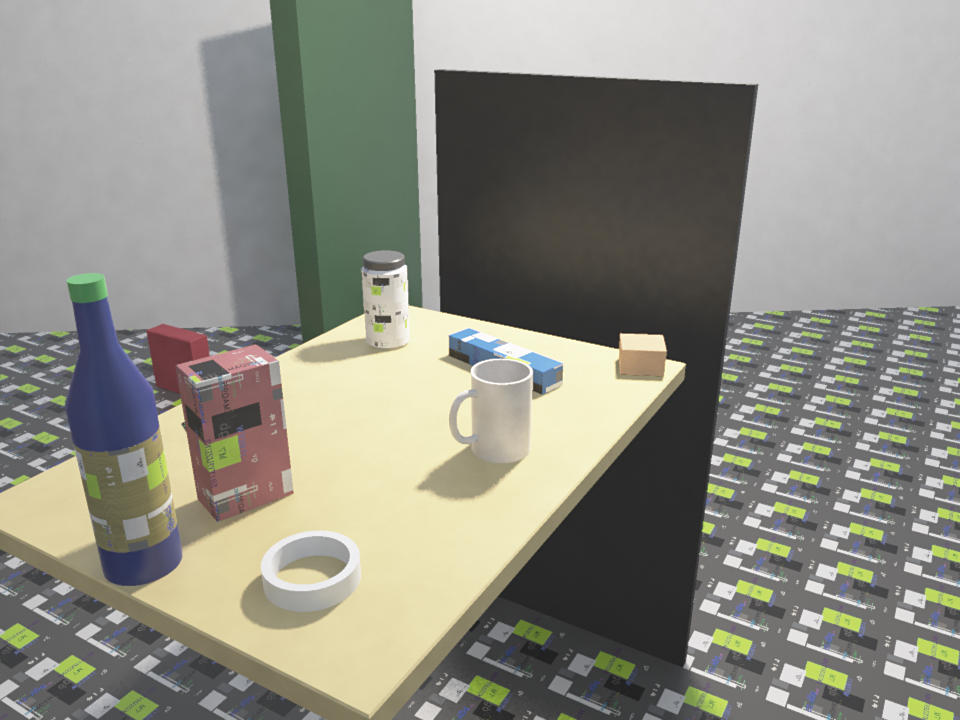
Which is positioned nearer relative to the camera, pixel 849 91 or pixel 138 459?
pixel 138 459

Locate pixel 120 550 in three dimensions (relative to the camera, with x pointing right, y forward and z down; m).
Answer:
(-0.342, 0.790, 0.181)

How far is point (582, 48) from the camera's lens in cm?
319.2

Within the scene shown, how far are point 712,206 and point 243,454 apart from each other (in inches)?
34.31

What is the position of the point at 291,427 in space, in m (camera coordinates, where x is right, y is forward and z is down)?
(-0.250, 1.103, 0.090)

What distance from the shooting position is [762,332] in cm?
346.2

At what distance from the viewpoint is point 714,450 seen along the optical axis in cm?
256.9

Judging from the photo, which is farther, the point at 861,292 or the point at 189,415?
the point at 861,292

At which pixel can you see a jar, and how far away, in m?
[385, 299], 1.302 m

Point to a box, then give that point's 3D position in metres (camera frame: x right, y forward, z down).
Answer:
(490, 347), at (0.016, 1.257, -0.019)

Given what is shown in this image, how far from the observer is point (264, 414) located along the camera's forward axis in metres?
0.898

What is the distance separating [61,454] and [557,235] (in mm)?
1839

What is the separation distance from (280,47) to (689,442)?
1.878m

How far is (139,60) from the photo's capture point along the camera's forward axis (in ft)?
10.171

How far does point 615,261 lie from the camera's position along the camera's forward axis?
149.5 cm

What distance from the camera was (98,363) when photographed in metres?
0.733

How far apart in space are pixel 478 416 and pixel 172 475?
37.3 centimetres

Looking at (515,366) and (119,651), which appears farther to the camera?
(119,651)

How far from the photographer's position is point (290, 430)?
1.095m
